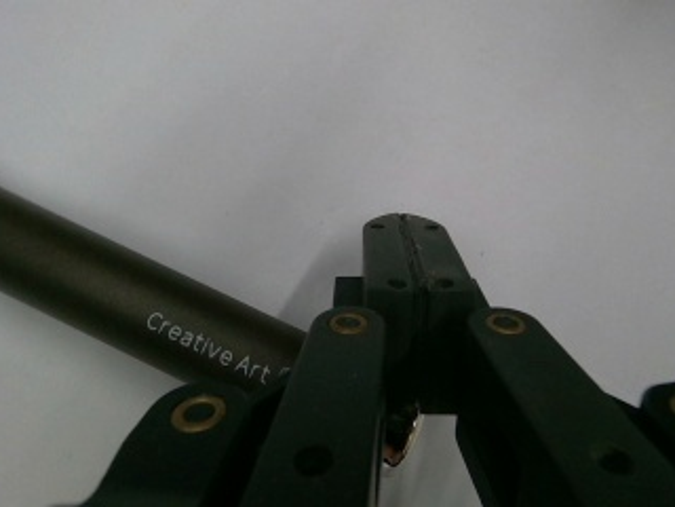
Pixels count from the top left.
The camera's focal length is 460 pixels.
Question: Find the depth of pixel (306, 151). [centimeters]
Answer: That's 12.4 centimeters.

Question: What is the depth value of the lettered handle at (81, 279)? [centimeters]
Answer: It's about 9.3 centimeters away.

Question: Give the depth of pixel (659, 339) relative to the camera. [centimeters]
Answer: Pixel (659, 339) sits about 11.5 centimeters away.

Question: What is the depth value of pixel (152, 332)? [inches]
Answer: 3.4 inches or so.

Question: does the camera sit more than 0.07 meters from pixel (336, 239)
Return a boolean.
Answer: True

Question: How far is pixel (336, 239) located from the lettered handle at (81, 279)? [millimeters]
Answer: Straight line: 56 millimeters.

